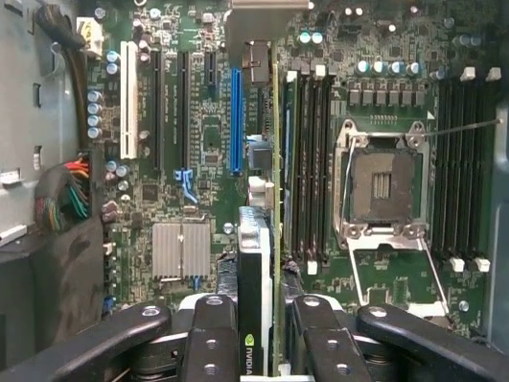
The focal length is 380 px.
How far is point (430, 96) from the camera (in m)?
0.297
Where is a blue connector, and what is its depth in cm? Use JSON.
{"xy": [233, 83], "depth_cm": 28.7}
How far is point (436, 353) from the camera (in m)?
0.082
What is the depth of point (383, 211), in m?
0.299
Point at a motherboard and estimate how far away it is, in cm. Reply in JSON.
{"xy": [382, 72], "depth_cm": 29.4}
